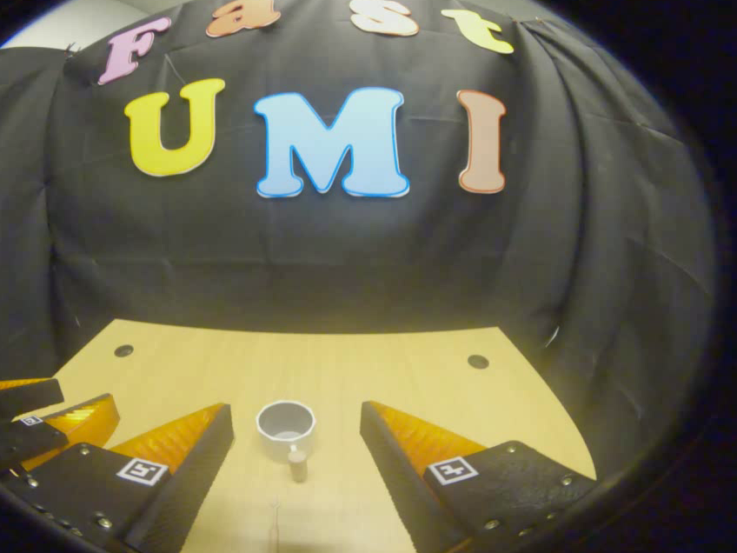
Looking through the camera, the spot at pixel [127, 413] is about 31.2 centimetres away.
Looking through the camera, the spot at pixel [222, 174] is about 57.7 centimetres away.
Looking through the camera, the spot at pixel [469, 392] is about 49.9 centimetres away.
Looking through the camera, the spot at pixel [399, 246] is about 68.4 centimetres away.
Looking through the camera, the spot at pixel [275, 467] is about 30.8 centimetres away.
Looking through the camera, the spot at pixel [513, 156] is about 62.4 centimetres away.
